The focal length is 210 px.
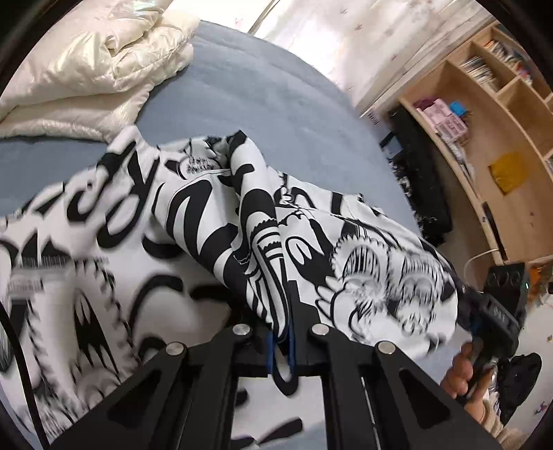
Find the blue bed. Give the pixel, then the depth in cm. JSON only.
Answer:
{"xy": [277, 102], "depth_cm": 45.5}

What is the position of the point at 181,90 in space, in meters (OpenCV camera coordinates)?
(-0.165, -0.236, 0.295)

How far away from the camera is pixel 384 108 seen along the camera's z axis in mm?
1179

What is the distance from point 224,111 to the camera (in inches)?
12.82

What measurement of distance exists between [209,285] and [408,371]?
0.165 metres

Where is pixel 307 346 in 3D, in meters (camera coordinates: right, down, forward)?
(0.012, 0.044, 0.069)

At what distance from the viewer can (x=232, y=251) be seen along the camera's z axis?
0.113 m

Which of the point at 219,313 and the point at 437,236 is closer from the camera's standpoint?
the point at 219,313

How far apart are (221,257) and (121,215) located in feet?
0.387

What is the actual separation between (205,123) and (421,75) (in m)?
1.506

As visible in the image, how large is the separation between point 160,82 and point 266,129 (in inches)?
8.15

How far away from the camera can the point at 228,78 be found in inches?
15.77

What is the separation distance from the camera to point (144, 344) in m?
0.123

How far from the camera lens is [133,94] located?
189mm

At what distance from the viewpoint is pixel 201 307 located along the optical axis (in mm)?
164

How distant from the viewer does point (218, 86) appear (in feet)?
1.181

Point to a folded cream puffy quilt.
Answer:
(85, 68)

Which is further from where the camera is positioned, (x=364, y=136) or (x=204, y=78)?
(x=364, y=136)

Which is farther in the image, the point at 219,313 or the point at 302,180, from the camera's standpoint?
the point at 302,180
